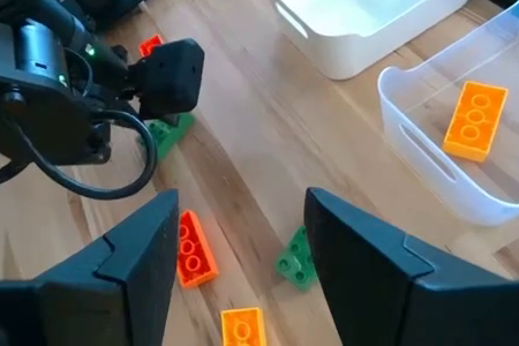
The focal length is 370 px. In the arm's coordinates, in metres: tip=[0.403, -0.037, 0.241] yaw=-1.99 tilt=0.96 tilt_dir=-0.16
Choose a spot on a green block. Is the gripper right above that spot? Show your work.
Green block: pixel (294, 265)
Spot straight below the gripper: (325, 310)
Gap right in the image ≈ -0.019 m
Gap up in the image ≈ 0.033 m
Image right, in the arm's axes = (cos(yaw), sin(yaw)) = (cos(-1.99), sin(-1.99)) = (-0.407, -0.913)
Image up, in the arm's axes = (-sin(yaw), cos(yaw)) = (0.913, -0.407)
Move = gap right × image right + gap up × image up = -0.019 × (-0.407, -0.913) + 0.033 × (0.913, -0.407) = (0.038, 0.004) m
Target = tip + move = (0.403, -0.037) + (0.038, 0.004) = (0.441, -0.033) m
Length of the move = √(0.038² + 0.004²) = 0.038 m
Lined up (within 0.02 m)? 0.038 ≥ 0.02, so no
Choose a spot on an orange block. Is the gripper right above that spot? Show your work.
Orange block: pixel (476, 115)
Spot straight below the gripper: (325, 310)
Gap right in the image ≈ 0.151 m
Gap up in the image ≈ 0.144 m
Image right, in the arm's axes = (cos(yaw), sin(yaw)) = (cos(-1.99), sin(-1.99)) = (-0.407, -0.913)
Image up, in the arm's axes = (-sin(yaw), cos(yaw)) = (0.913, -0.407)
Move = gap right × image right + gap up × image up = 0.151 × (-0.407, -0.913) + 0.144 × (0.913, -0.407) = (0.070, -0.196) m
Target = tip + move = (0.403, -0.037) + (0.070, -0.196) = (0.473, -0.233) m
Length of the move = √(0.070² + (-0.196)²) = 0.208 m
Lined up (within 0.02 m)? 0.208 ≥ 0.02, so no
